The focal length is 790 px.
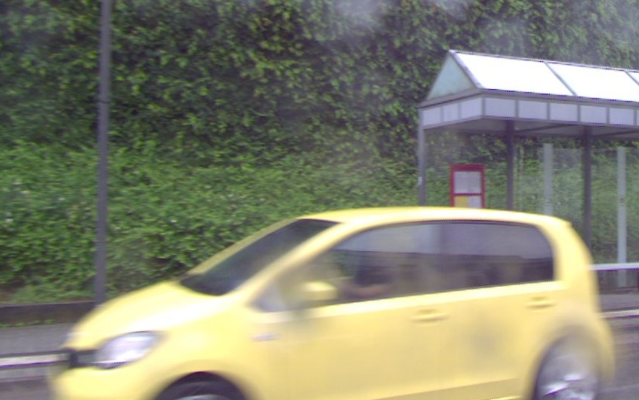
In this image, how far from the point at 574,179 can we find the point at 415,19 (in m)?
3.72

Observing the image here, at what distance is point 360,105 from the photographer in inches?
485

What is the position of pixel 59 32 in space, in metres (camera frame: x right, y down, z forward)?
(-3.64, -2.32, 12.30)

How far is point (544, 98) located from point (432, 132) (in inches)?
142

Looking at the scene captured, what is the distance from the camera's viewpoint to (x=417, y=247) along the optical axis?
4.90 metres

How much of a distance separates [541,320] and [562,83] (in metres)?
5.18

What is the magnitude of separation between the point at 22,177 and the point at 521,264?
747 cm

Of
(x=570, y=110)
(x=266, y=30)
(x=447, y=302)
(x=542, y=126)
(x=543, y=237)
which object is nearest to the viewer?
(x=447, y=302)

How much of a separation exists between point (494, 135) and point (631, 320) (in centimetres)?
808

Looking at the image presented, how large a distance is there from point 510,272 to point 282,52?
7.41 meters

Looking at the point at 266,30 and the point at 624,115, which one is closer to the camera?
the point at 624,115

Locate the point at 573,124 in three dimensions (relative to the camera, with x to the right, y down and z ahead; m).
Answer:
(3.78, -1.07, 11.32)

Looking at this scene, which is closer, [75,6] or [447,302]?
[447,302]

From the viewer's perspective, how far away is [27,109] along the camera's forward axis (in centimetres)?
1128

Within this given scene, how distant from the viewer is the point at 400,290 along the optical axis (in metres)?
4.60

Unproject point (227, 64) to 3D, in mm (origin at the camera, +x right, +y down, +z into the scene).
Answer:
(-1274, -1872, 11850)

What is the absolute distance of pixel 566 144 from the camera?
13615 mm

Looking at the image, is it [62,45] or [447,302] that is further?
[62,45]

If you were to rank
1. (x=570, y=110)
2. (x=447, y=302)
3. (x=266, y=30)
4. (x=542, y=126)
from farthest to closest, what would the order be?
(x=266, y=30) → (x=542, y=126) → (x=570, y=110) → (x=447, y=302)

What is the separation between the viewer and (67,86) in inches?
449

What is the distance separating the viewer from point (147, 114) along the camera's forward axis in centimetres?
1199

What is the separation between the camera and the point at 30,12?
11.2m

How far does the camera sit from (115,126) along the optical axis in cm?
1154
